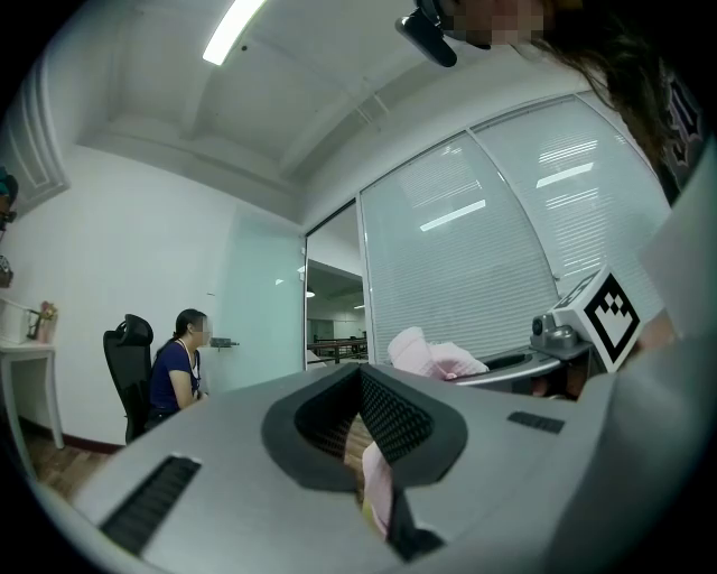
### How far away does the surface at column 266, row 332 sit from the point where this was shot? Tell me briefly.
Roughly 150.0 cm from the viewpoint.

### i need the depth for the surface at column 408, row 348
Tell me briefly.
Roughly 14.8 cm.

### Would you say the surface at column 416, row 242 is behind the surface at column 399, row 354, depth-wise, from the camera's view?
yep

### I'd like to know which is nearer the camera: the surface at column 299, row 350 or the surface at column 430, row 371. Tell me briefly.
The nearer one is the surface at column 430, row 371.

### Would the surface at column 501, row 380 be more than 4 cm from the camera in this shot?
yep

